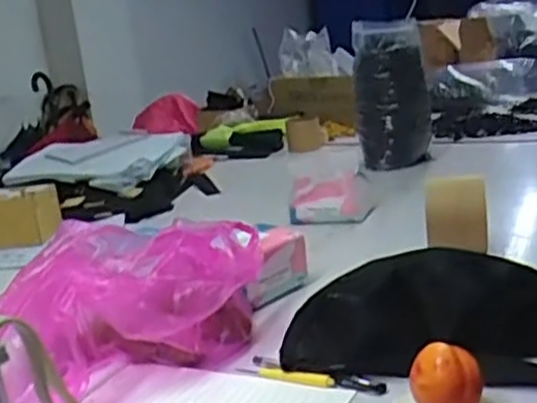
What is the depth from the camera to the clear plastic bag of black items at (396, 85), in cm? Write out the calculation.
Edge pixels: (389, 21), (397, 169)
Real span parallel to the image plane ≈ 30.9 cm
Span in pixels = √((397 - 389)² + (169 - 21)²) = 148 px
Focal length ≈ 720 px
Distance from the camera = focal length × real span / span in pixels = 720 × 30.9 / 148 = 150.3 cm
